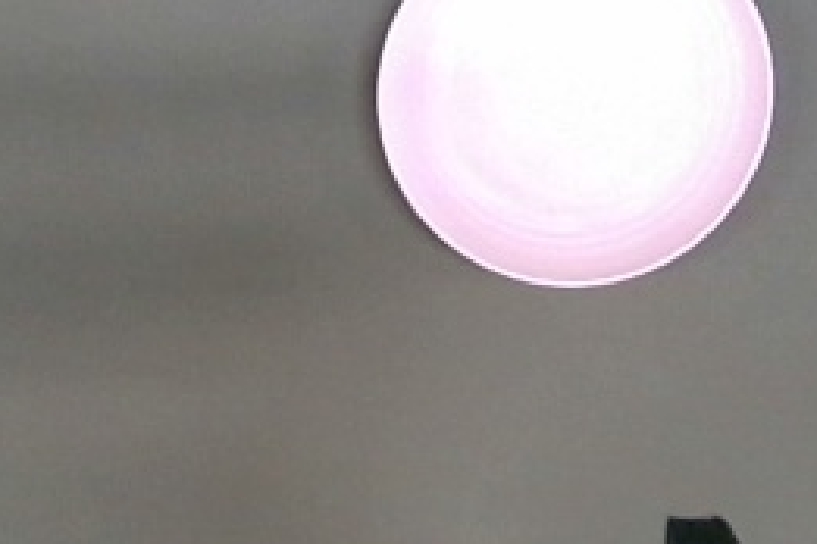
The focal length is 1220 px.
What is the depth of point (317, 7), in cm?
62.1
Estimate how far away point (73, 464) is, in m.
0.67
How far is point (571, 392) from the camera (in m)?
0.65
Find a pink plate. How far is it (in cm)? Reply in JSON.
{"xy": [574, 95], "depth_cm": 62.0}
